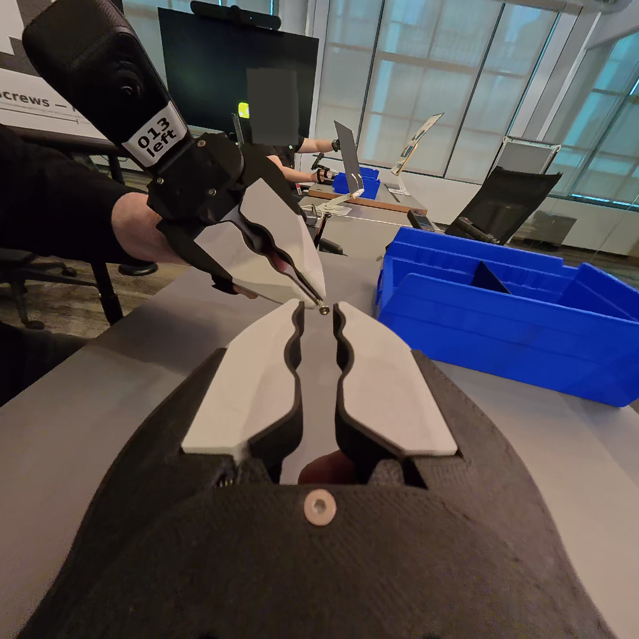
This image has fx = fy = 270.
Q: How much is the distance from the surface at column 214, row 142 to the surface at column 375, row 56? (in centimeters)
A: around 522.1 centimetres
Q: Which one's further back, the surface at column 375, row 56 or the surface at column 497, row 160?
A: the surface at column 375, row 56
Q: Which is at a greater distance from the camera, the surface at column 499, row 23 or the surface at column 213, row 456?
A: the surface at column 499, row 23
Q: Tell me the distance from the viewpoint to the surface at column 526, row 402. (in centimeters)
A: around 28.0 centimetres
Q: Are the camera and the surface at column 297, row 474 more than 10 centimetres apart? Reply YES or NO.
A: YES
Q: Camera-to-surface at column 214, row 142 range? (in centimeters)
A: around 18.9 centimetres
